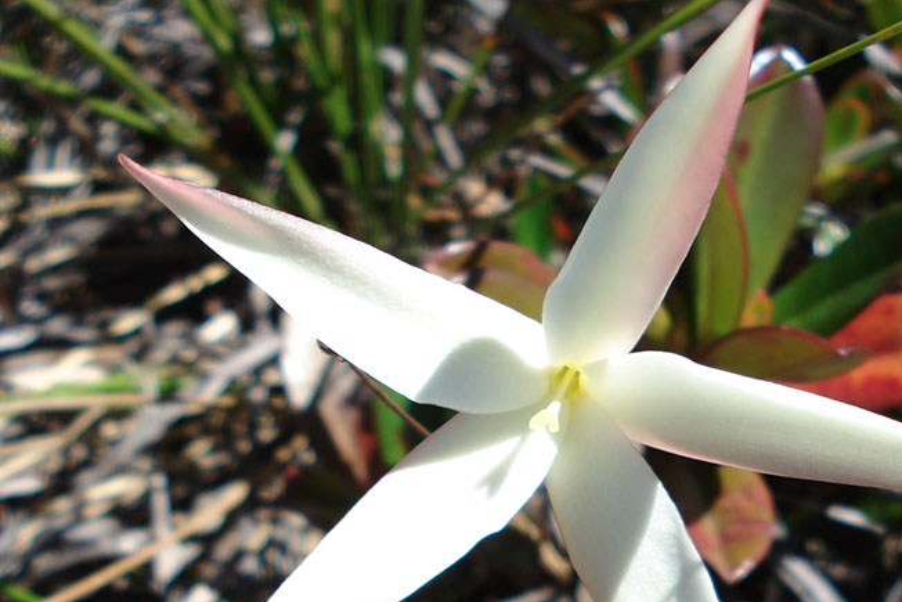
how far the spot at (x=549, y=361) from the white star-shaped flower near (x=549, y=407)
0.5 cm
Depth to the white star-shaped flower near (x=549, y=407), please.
11.5 cm
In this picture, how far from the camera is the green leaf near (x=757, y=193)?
15.6 cm
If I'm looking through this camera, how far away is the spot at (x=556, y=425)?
11.5 cm
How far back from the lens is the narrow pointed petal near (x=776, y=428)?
10.7 cm
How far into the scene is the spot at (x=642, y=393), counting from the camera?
11.3 cm
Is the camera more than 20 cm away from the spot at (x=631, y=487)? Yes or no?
no
